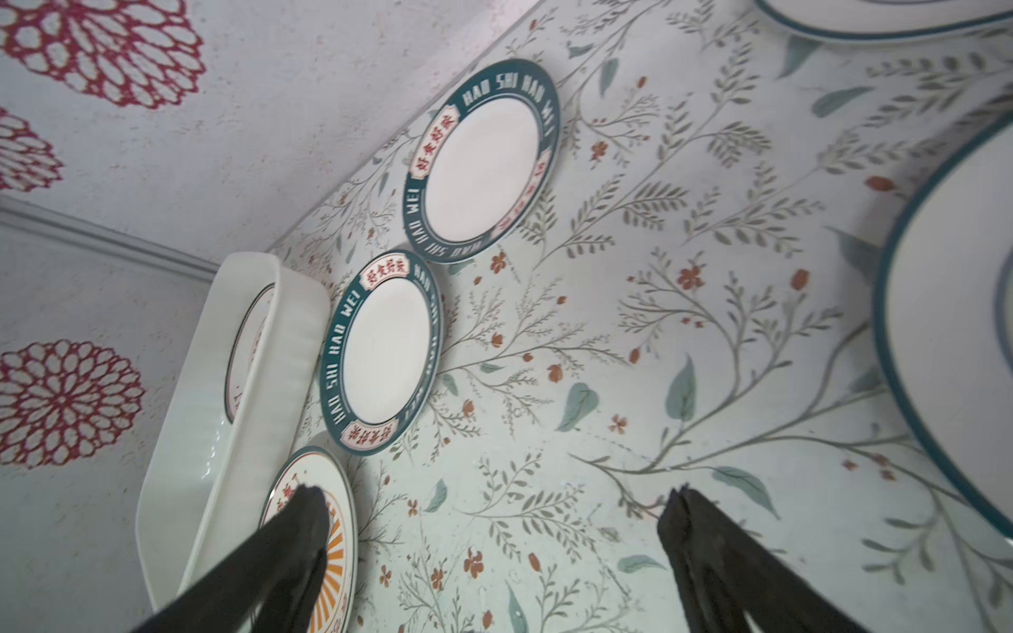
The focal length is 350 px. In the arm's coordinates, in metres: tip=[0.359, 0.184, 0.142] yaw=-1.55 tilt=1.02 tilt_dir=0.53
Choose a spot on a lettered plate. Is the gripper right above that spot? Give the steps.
Lettered plate: pixel (385, 335)
Going straight down, the gripper lands at: (647, 481)
Gap right in the image ~ -0.231 m
Gap up in the image ~ 0.118 m
Image right, in the arm's axes = (cos(yaw), sin(yaw)) = (cos(-1.55), sin(-1.55)) = (0.021, -1.000)
Image up, in the arm's axes = (-sin(yaw), cos(yaw)) = (1.000, 0.021)
Move = gap right * image right + gap up * image up = -0.231 * (0.021, -1.000) + 0.118 * (1.000, 0.021) = (0.113, 0.233) m
New position = tip + move = (0.359, 0.184) + (0.113, 0.233) = (0.472, 0.417) m
Distance to move = sqrt(0.113**2 + 0.233**2) = 0.259 m
Lined up (within 0.02 m)? 0.259 >= 0.02, so no
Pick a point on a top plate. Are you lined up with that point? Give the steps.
Top plate: pixel (483, 159)
Going straight down, the gripper lands at: (647, 481)
Gap right in the image ~ -0.103 m
Gap up in the image ~ 0.249 m
Image right, in the arm's axes = (cos(yaw), sin(yaw)) = (cos(-1.55), sin(-1.55)) = (0.021, -1.000)
Image up, in the arm's axes = (-sin(yaw), cos(yaw)) = (1.000, 0.021)
Move = gap right * image right + gap up * image up = -0.103 * (0.021, -1.000) + 0.249 * (1.000, 0.021) = (0.247, 0.108) m
New position = tip + move = (0.359, 0.184) + (0.247, 0.108) = (0.606, 0.292) m
Distance to move = sqrt(0.247**2 + 0.108**2) = 0.270 m
Lined up (within 0.02 m)? 0.270 >= 0.02, so no
